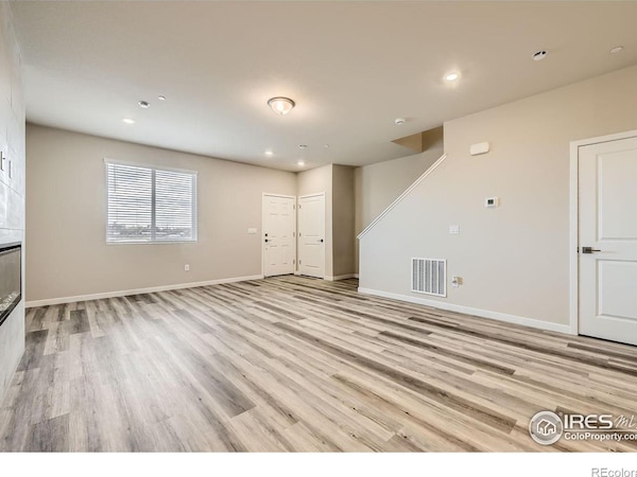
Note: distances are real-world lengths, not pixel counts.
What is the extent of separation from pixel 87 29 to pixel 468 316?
5.01 meters

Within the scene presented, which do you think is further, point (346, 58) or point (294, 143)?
point (294, 143)

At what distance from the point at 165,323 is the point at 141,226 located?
8.58 ft

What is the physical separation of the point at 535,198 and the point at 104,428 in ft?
14.7

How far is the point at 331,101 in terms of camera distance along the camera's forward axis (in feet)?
11.8

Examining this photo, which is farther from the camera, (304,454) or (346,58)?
(346,58)

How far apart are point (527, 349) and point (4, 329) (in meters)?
4.36

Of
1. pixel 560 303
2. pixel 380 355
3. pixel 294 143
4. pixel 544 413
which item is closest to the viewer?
pixel 544 413

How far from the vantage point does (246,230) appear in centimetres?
680

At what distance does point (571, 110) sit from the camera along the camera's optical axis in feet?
10.3

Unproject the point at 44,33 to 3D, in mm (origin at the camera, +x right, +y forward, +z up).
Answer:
(-2275, 2360, 1705)

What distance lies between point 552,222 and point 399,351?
237 cm

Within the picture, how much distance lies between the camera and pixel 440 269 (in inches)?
166

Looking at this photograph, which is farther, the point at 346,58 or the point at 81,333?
the point at 81,333

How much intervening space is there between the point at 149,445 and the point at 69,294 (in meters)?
4.45

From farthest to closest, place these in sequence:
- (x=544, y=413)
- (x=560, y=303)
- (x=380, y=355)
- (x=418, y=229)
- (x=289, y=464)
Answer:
(x=418, y=229)
(x=560, y=303)
(x=380, y=355)
(x=544, y=413)
(x=289, y=464)

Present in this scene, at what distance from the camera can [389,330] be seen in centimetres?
328

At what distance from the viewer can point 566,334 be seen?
3.13m

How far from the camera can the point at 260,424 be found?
66.2 inches

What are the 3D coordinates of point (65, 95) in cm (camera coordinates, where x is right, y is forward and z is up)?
(-305, 343, 172)

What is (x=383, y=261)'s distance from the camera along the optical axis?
16.4 feet

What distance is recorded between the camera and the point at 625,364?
2420 millimetres

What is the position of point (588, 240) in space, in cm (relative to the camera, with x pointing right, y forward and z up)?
(292, 305, -2)
